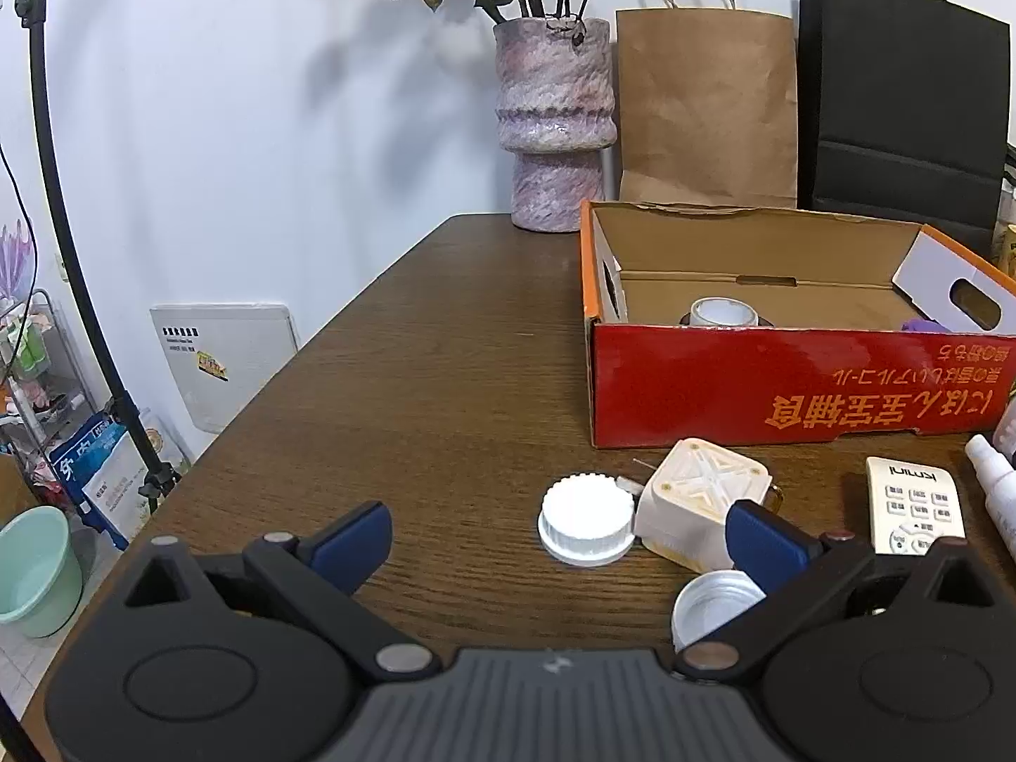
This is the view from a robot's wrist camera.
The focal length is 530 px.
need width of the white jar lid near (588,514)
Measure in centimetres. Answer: ~3.7cm
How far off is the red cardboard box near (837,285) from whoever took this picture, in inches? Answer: ~17.4in
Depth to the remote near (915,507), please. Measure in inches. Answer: ~7.2in
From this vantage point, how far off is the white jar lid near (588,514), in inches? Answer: ~8.1in
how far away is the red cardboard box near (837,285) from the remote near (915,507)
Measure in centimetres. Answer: ~31.5cm
